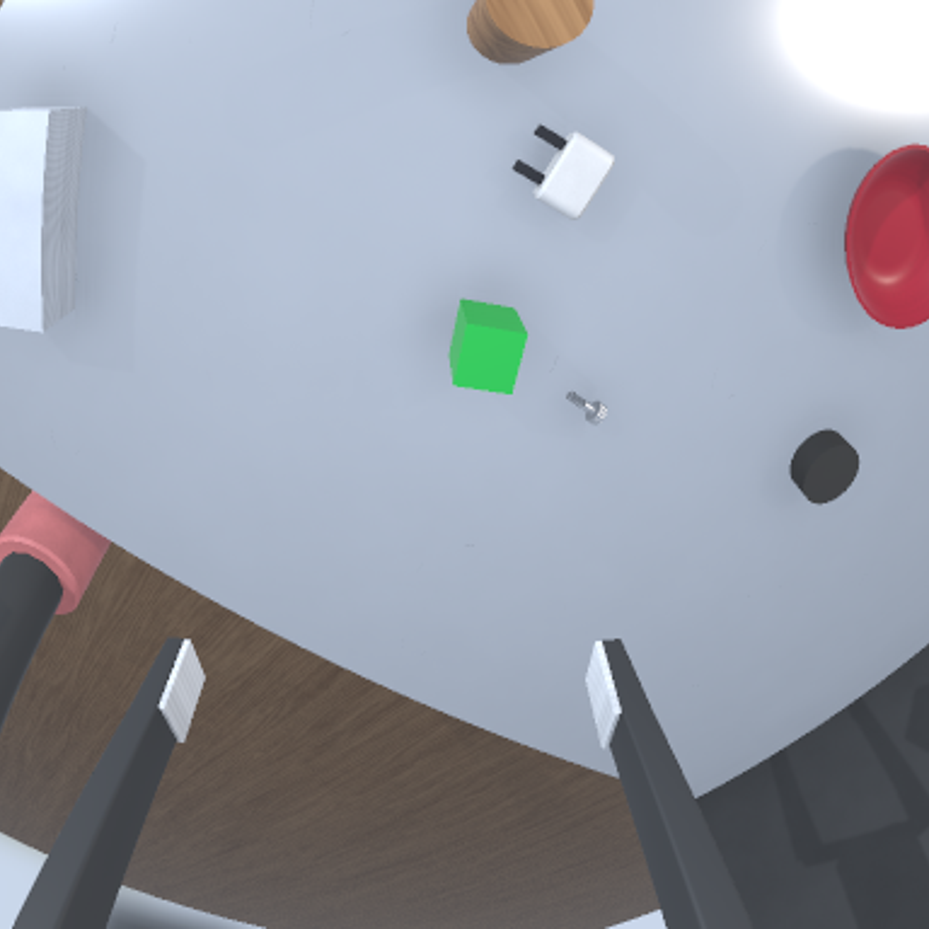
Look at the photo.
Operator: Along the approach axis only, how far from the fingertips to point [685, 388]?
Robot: 9.8 in
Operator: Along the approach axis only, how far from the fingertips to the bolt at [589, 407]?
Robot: 9.3 in
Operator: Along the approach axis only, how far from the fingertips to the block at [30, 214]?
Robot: 7.5 in
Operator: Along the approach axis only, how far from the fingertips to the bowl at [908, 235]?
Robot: 9.5 in
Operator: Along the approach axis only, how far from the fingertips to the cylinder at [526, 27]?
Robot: 6.0 in
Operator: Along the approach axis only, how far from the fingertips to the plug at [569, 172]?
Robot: 8.8 in
